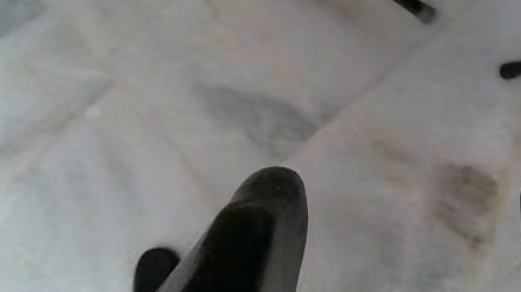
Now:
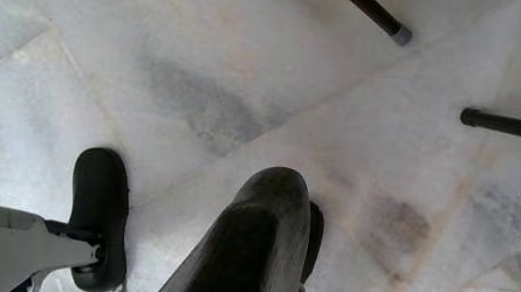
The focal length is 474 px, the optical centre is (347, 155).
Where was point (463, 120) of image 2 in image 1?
[502, 76]
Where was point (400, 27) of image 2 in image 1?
[423, 6]
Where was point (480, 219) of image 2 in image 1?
out of view
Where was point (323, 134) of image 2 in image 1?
[374, 119]
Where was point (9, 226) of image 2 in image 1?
moved
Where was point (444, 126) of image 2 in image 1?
[486, 86]
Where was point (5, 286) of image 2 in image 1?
moved
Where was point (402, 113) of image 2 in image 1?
[443, 84]
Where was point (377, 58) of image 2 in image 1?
[408, 40]
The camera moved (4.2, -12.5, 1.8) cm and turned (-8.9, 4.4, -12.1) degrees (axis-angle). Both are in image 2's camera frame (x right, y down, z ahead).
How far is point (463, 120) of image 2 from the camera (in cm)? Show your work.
In image 1: (502, 76)
Lens distortion: small
With the camera's turn undone = (502, 76) rotated by (8.9, -4.4, 12.1) degrees = (488, 32)
Shift in y = 32 - 120 = -88 px
Pixels from centre = 32 - 155 = -123 px
Depth = (focal length * move down - pixels from centre * move ahead) / shift = (474 * (-12.5) - (-123) * 1.8) / (-88) = (-5925 - (-221.4)) / (-88) = -5703.6 / (-88) = 64.8 cm
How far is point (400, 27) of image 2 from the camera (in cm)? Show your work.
In image 1: (423, 6)
Lens distortion: small
With the camera's turn undone = (423, 6) rotated by (8.9, -4.4, 12.1) degrees = (429, -60)
Shift in y = -60 - 27 = -87 px
Pixels from centre = -60 - 155 = -215 px
Depth = (focal length * move down - pixels from centre * move ahead) / shift = (474 * (-12.5) - (-215) * 1.8) / (-87) = (-5925 - (-387)) / (-87) = -5538 / (-87) = 63.7 cm
